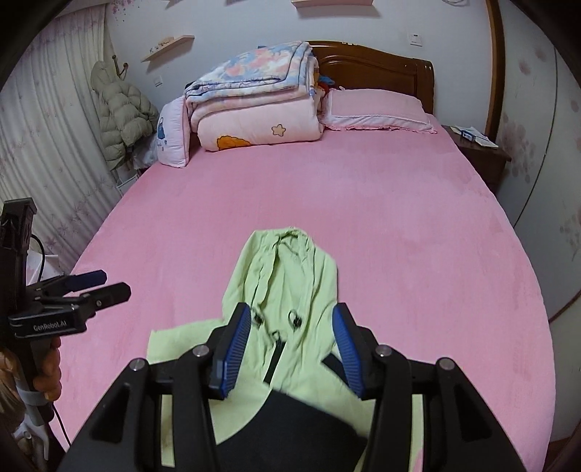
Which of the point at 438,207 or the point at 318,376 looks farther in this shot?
the point at 438,207

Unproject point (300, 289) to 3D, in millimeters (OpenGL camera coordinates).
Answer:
(16, -73, -395)

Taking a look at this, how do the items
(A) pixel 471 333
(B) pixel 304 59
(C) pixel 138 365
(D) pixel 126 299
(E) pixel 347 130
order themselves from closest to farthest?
(C) pixel 138 365 → (D) pixel 126 299 → (A) pixel 471 333 → (B) pixel 304 59 → (E) pixel 347 130

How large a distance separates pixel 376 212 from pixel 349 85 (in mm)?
1008

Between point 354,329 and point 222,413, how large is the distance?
33.1 centimetres

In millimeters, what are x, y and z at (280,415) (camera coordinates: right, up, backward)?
(-17, -256, -273)

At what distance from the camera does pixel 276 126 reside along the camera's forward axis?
85.1 centimetres

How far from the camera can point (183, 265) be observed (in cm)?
52.3

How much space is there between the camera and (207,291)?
461 millimetres

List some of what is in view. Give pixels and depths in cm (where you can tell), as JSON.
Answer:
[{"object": "nightstand", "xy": [476, 149]}, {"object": "white pillow", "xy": [173, 134], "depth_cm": 88.1}, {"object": "wooden headboard", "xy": [381, 69], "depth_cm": 90.8}, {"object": "pink pillow", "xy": [374, 109], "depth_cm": 91.2}, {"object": "puffy coat", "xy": [120, 113]}]

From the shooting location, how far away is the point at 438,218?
498mm

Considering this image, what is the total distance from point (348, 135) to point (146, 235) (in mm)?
922

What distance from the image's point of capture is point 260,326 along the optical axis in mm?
369

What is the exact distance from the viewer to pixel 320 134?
889 mm

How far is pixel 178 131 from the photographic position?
873mm

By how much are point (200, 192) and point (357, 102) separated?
0.904 metres

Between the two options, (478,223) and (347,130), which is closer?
(478,223)

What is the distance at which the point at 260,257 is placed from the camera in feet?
1.517
